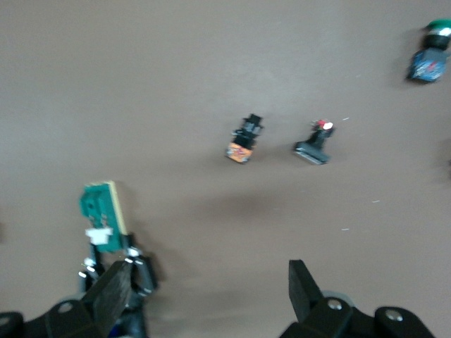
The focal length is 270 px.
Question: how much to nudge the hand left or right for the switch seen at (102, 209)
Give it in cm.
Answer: Left by 18.9 centimetres

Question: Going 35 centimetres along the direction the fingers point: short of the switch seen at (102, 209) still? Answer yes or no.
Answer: No

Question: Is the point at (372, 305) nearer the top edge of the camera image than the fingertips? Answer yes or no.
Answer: No

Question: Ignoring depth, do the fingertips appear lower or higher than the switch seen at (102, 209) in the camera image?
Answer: Lower

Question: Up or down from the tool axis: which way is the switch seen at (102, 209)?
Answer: Down

